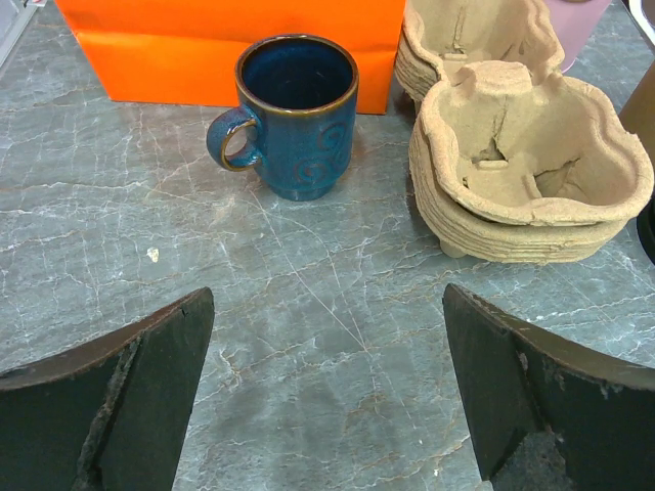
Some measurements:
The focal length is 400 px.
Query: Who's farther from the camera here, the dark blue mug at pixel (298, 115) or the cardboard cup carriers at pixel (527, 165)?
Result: The cardboard cup carriers is farther.
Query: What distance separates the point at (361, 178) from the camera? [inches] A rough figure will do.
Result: It's roughly 11 inches from the lens.
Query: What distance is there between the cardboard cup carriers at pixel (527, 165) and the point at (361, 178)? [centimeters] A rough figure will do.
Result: Estimated: 10 centimeters.
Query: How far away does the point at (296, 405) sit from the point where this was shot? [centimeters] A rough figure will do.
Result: 20 centimeters or so.
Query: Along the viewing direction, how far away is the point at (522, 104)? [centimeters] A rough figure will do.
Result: I'd estimate 23 centimeters.
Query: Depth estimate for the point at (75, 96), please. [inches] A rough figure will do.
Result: Roughly 12 inches.
